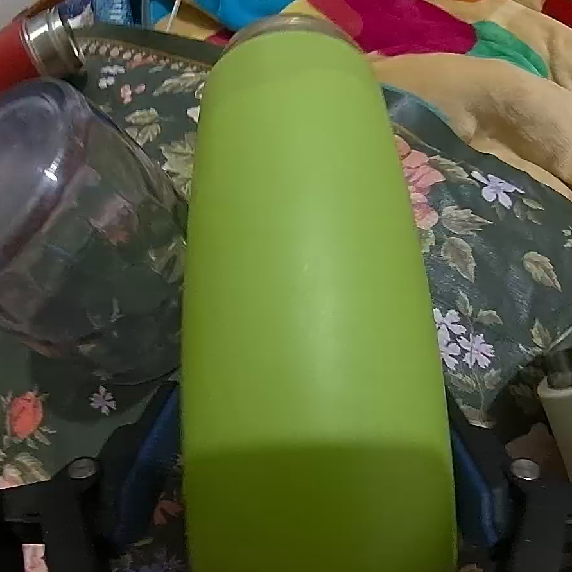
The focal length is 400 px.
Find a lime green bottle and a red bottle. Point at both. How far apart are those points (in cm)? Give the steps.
Lime green bottle: at (319, 475), depth ≈ 6.6 cm
Red bottle: at (38, 46), depth ≈ 14.6 cm
Gap across the image ≈ 21.5 cm
Depth gap = 14.6 - 6.6 = 8.0 cm
Distance = √(gap across the image² + depth gap²) = √(21.5² + 8.0²) = 22.9 cm
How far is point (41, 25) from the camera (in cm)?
14.5
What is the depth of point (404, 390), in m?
0.07
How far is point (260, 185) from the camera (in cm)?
8.6
